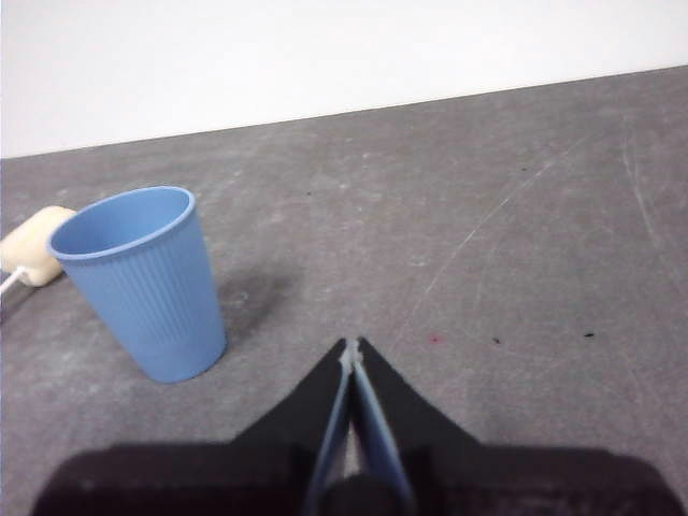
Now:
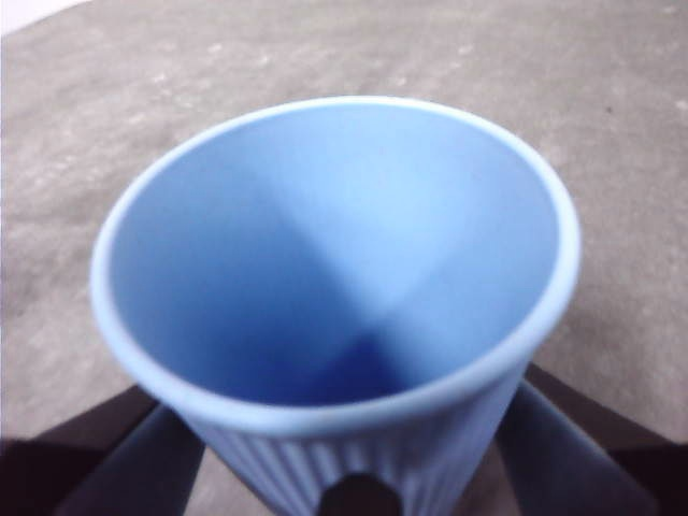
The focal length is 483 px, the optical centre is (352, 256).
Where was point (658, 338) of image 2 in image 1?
[308, 278]
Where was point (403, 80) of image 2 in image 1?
[200, 194]
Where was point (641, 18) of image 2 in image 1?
[334, 145]
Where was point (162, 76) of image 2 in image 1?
[21, 215]
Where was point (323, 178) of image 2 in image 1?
[128, 217]
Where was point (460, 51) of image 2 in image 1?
[235, 174]
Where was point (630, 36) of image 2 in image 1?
[327, 155]
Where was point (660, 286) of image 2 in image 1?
[314, 260]
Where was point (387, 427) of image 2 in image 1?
[138, 246]
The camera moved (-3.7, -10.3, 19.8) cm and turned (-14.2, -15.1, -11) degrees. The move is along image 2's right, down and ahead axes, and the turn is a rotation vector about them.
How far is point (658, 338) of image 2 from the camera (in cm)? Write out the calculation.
Same point in image 1: (308, 278)
Lens distortion: small
Without the rotation = (308, 278) rotated by (14.2, 15.1, 11) degrees = (445, 160)
Disparity in x = 445 - 658 = -213 px
Pixels from centre = 445 - 352 = 93 px
Depth = (focal length * move right - pixels from centre * move ahead) / disparity = (483 * (-3.7) - 93 * 19.8) / (-213) = (-1787.1 - 1841.4) / (-213) = -3628.5 / (-213) = 17.0 cm
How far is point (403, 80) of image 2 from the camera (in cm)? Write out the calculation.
Same point in image 1: (200, 194)
Lens distortion: small
Without the rotation = (200, 194) rotated by (14.2, 15.1, 11) degrees = (353, 54)
Disparity in x = 353 - 403 = -50 px
Pixels from centre = 353 - 352 = 1 px
Depth = (focal length * move right - pixels from centre * move ahead) / disparity = (483 * (-3.7) - 1 * 19.8) / (-50) = (-1787.1 - 19.8) / (-50) = -1806.9 / (-50) = 36.1 cm
